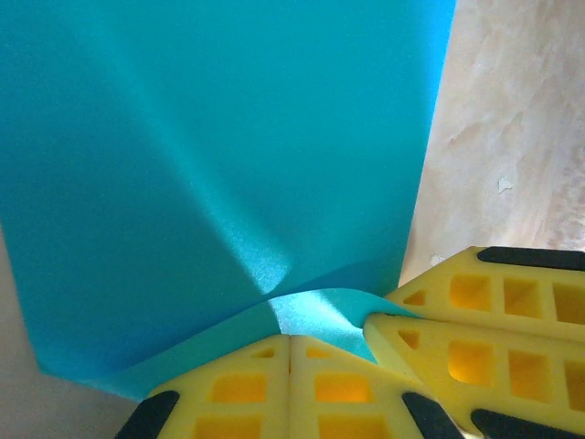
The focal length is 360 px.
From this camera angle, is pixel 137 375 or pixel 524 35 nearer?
pixel 137 375

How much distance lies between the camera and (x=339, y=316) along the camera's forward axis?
0.341 ft

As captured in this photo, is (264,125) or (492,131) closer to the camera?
(264,125)

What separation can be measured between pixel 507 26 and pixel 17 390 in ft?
0.538

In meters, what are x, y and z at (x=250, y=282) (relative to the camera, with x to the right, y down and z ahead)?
(-0.008, 0.013, 0.081)

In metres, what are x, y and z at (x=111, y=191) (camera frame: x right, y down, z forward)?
(-0.028, -0.005, 0.058)

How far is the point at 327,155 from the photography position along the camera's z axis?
0.278ft

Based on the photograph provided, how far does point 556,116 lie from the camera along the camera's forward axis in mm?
174

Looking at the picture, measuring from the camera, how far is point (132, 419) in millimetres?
57

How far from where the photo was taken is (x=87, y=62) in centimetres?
5.1

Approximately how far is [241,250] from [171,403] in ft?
0.103

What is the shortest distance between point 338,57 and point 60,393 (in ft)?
0.277

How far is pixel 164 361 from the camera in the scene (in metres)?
0.072

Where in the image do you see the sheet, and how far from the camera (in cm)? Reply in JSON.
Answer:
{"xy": [228, 165], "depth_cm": 7.0}

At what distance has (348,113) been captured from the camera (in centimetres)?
8.5

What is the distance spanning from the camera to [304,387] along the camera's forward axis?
6.6 cm

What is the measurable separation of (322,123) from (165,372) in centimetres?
6.3

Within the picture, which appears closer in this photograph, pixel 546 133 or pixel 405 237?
pixel 405 237
